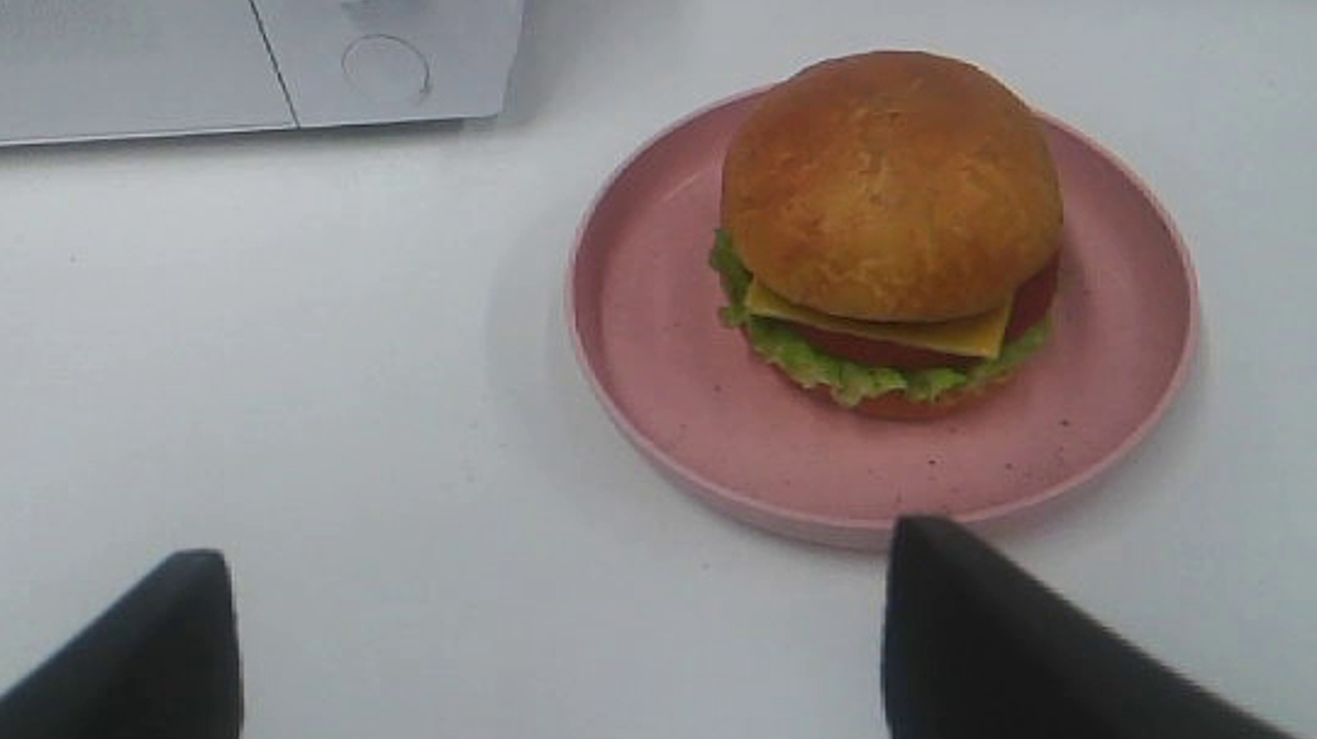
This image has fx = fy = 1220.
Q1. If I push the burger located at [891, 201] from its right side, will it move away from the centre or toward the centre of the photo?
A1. toward the centre

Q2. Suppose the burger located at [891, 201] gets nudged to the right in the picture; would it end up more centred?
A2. no

